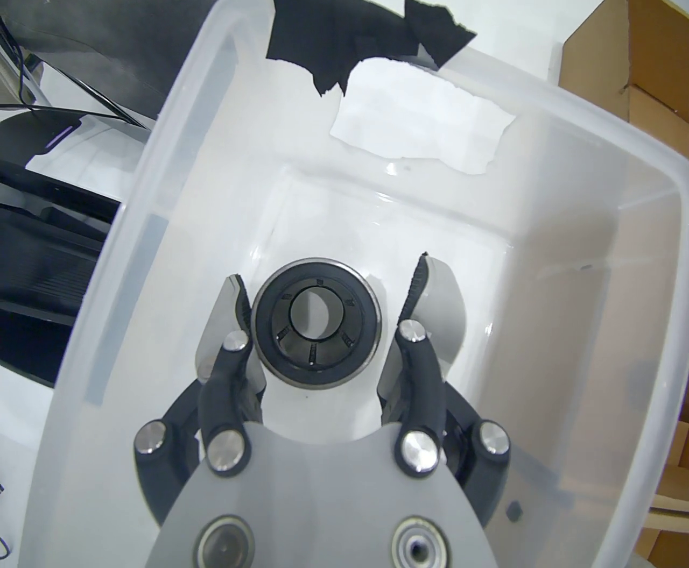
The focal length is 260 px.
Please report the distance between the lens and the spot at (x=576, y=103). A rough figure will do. 8 cm, roughly.
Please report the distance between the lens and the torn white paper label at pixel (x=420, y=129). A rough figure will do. 12 cm, roughly.
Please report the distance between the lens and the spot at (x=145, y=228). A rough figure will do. 7 cm, roughly.
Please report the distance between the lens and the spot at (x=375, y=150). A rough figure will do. 14 cm, roughly.
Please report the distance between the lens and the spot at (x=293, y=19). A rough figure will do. 8 cm, roughly.
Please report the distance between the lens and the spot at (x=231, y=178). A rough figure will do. 17 cm, roughly.
